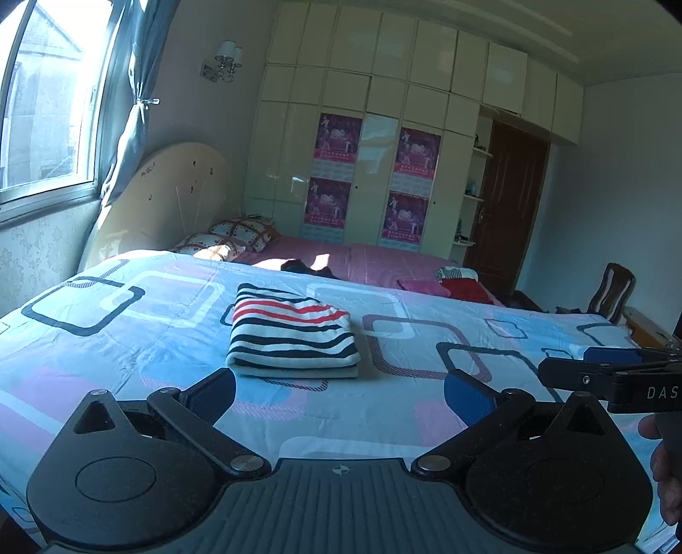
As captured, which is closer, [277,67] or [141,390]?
[141,390]

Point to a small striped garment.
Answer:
[292, 333]

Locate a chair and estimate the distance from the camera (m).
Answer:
(609,293), 2.139 m

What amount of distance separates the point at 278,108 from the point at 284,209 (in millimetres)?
1032

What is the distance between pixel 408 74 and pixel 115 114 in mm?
2609

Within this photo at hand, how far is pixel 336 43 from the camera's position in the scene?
238.4 cm

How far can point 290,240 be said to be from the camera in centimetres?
255.5

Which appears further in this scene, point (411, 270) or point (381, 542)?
point (411, 270)

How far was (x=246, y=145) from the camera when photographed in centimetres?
268.5

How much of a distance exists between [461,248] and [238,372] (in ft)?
11.330

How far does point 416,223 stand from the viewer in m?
3.099

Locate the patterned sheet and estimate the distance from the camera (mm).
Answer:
[127,341], 509 mm

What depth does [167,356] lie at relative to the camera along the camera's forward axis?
50.7cm

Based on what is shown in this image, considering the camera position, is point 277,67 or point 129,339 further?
point 277,67

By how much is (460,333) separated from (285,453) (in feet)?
1.880

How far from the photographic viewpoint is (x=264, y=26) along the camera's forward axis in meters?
2.097

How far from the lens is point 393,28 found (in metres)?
2.300

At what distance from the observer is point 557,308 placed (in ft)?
8.274

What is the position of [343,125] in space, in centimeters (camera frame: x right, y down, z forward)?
(1.4, -161.5, 273.9)

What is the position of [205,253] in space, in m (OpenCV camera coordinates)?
(-0.689, -0.215, 1.510)
